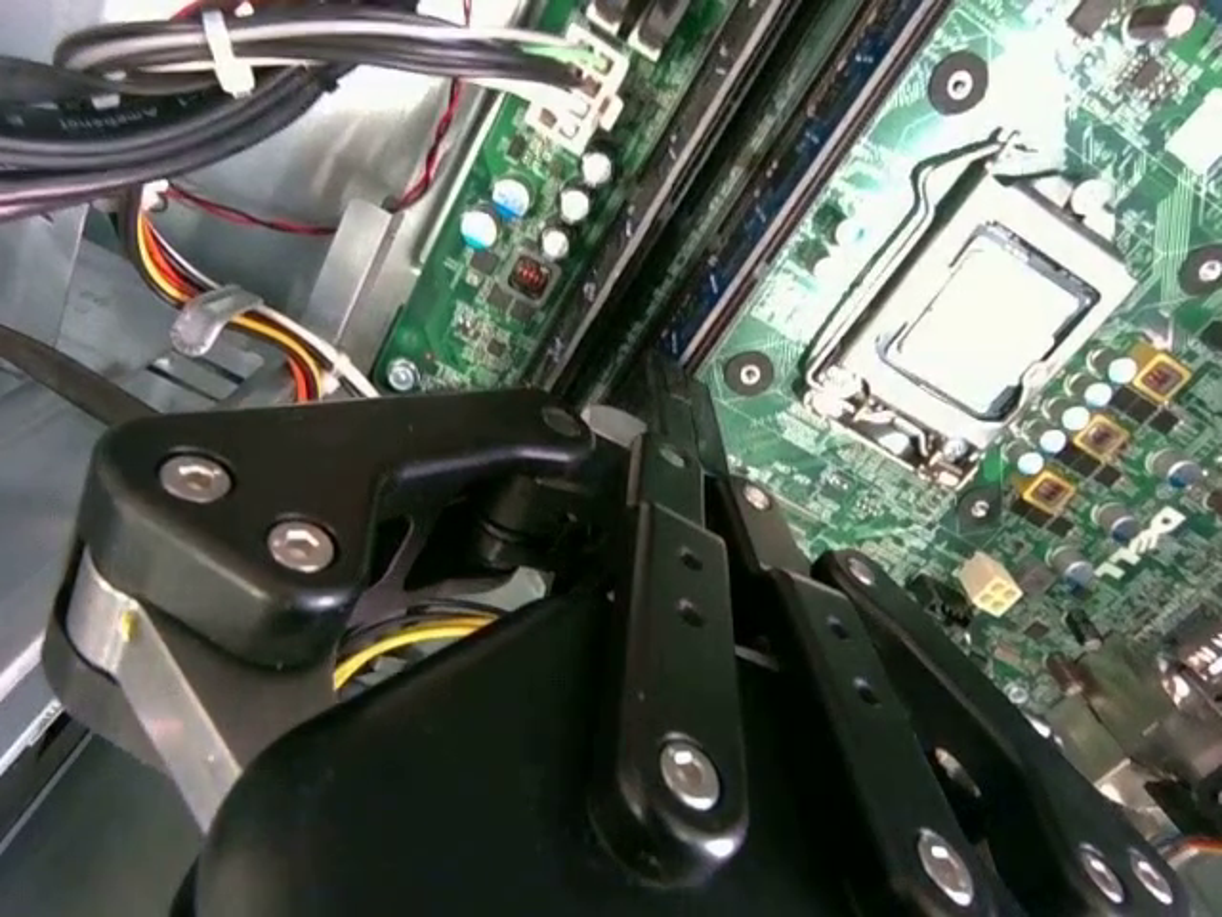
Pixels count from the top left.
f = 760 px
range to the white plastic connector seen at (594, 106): 13.7cm.
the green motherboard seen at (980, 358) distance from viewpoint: 17.6cm.
